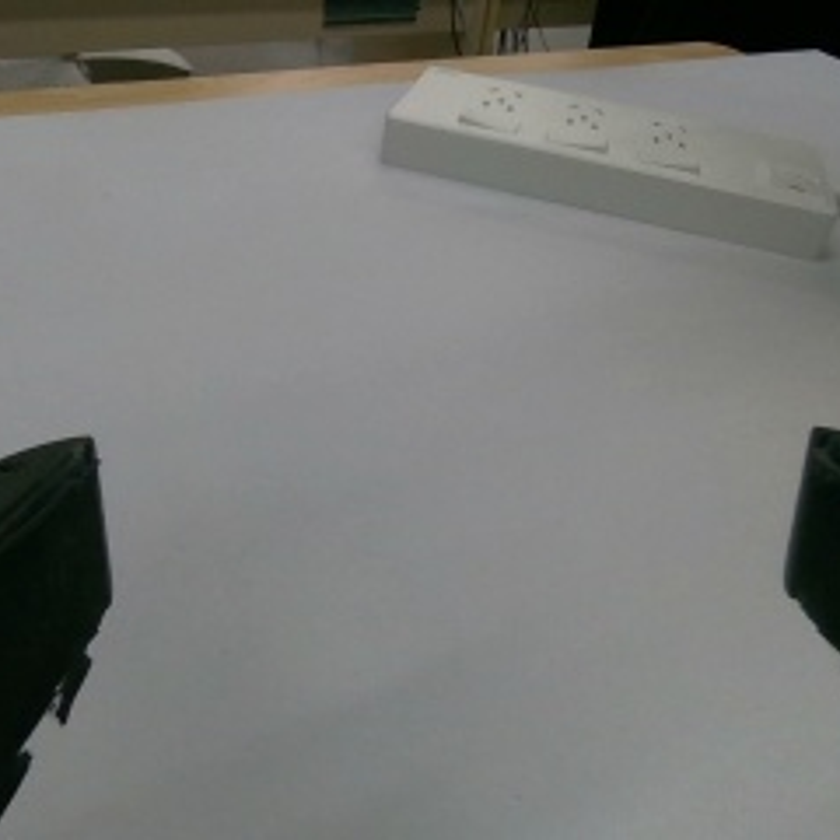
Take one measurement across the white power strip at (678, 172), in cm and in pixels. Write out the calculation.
True size ≈ 21.1 cm
Endpoints: (393, 109), (834, 207)
Size in the image = √((834 - 393)² + (207 - 109)²) = 452 px
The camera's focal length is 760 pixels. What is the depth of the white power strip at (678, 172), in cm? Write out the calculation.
Distance = focal length × true size / size in the image = 760 × 21.1 / 452 = 35.5 cm
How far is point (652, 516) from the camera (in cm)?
22.2
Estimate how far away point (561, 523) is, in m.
0.217
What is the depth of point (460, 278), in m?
0.312
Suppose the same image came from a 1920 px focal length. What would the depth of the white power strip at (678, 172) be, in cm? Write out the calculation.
Distance = focal length × true size / size in the image = 1920 × 21.1 / 452 = 89.6 cm
